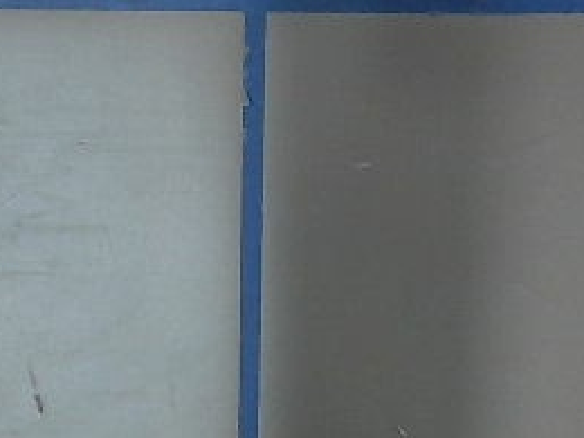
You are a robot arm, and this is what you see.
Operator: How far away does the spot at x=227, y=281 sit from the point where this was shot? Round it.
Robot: 49 centimeters, roughly.
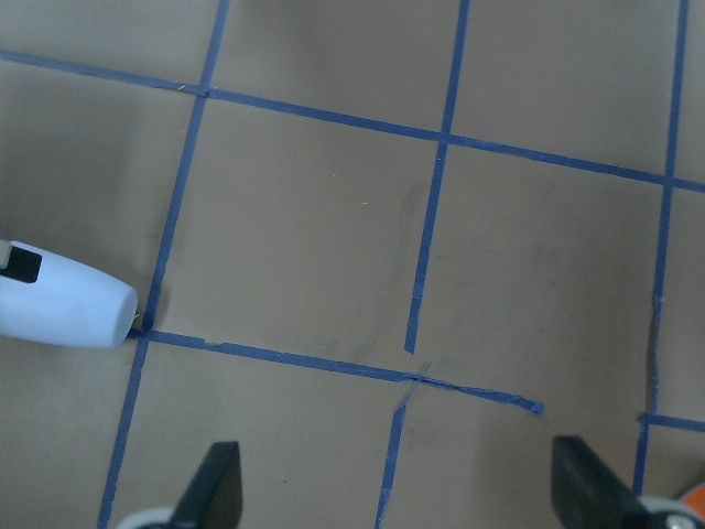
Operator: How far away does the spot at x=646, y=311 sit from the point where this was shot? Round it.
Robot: 51 centimeters, roughly.
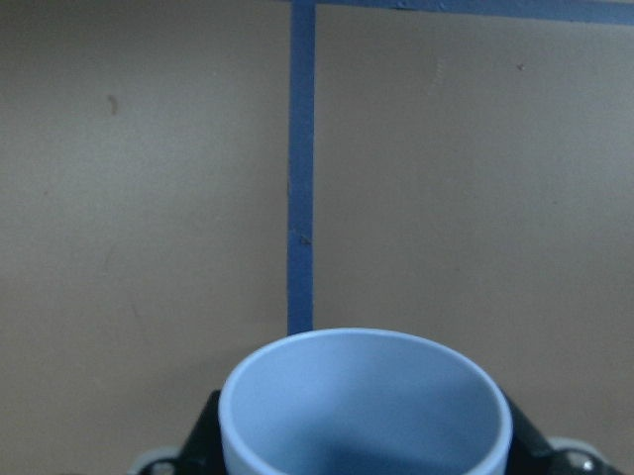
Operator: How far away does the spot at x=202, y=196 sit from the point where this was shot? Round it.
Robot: 18 centimeters, roughly.
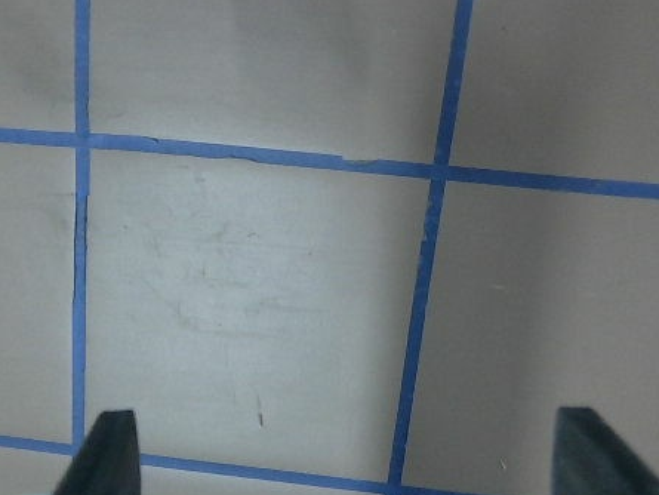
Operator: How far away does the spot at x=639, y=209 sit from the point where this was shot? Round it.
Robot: 46 centimeters, roughly.
